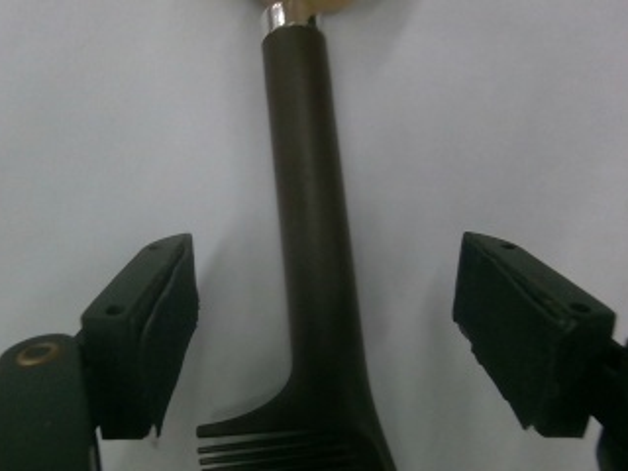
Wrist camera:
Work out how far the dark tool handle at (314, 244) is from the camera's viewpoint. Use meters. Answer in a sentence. Looking through the camera, the dark tool handle at (314, 244) is about 0.110 meters away.
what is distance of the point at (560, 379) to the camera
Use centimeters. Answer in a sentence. The range from the camera to the point at (560, 379) is 7.0 centimeters.
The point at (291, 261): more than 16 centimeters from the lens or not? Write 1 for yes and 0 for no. 0
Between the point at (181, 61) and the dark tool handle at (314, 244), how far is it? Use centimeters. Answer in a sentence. The real-world distance between the dark tool handle at (314, 244) and the point at (181, 61) is approximately 7.4 centimeters.
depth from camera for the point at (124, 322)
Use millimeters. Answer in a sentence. The point at (124, 322) has a depth from the camera of 62 millimeters.
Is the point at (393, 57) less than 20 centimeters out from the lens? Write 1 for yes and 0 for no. 1
